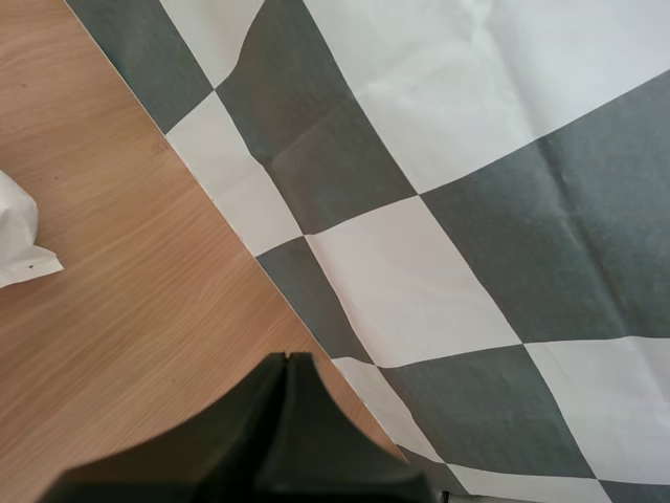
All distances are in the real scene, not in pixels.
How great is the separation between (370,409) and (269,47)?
1.415 ft

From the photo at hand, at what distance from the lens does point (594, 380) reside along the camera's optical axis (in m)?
0.317

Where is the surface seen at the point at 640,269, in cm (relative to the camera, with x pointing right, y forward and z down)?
(18.6, 24.7, 0.9)

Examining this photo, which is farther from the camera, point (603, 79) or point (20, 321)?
point (20, 321)

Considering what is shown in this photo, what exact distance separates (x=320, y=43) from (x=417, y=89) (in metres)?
0.070

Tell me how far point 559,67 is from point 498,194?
7.6 cm

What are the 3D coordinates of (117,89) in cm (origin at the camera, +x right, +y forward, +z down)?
(-21.6, 39.6, -16.4)

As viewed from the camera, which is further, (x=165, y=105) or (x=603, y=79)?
(x=165, y=105)

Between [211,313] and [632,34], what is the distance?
0.383m

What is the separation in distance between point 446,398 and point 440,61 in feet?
1.035

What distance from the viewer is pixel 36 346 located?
0.979 ft

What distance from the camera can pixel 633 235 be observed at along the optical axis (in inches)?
9.38

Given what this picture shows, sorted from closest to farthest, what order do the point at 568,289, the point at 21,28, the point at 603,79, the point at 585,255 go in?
the point at 603,79
the point at 585,255
the point at 568,289
the point at 21,28

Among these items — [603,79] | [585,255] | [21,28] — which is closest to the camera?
[603,79]

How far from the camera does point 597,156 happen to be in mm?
227

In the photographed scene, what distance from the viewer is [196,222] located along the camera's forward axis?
422mm

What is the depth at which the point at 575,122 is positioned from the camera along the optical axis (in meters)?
0.224

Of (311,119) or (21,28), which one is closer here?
(311,119)

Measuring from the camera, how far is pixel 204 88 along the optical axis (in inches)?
14.53

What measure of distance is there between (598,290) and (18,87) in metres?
0.472

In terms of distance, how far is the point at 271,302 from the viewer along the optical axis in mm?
465

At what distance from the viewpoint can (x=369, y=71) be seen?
0.821ft

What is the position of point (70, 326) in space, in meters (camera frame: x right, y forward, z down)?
(-0.211, 0.318, 0.056)
